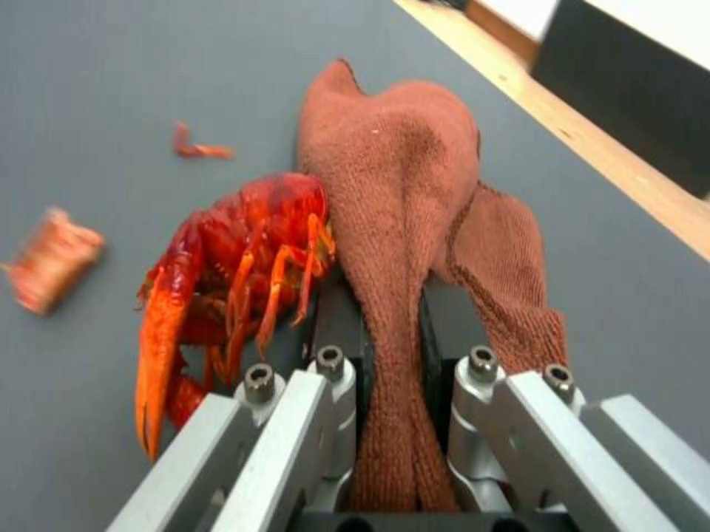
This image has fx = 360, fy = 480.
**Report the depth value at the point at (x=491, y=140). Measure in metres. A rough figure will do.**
0.29 m

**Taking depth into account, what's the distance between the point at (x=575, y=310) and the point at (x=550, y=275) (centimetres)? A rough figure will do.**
2 cm

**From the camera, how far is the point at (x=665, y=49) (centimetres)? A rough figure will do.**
38 cm

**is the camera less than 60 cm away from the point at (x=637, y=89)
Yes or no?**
yes

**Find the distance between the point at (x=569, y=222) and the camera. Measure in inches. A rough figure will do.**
10 in

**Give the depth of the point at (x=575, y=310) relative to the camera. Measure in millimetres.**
184 mm

